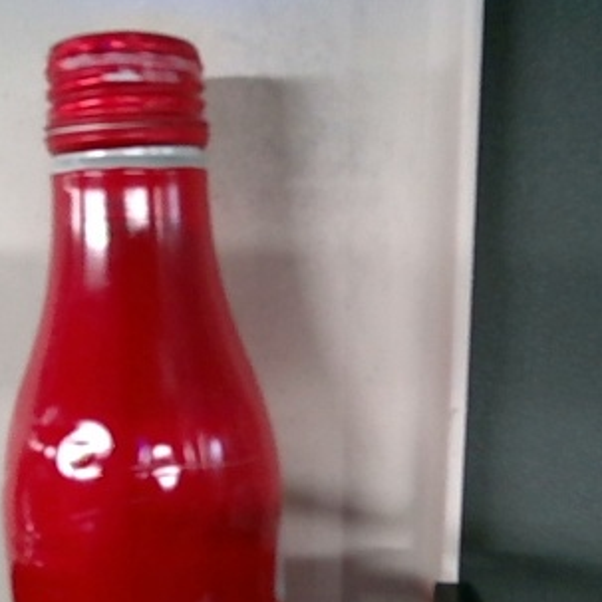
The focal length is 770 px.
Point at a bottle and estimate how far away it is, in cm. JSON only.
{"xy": [144, 463], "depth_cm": 12.4}
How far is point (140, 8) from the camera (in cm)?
16.6
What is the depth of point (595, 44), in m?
0.148
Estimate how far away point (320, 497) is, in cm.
17.4
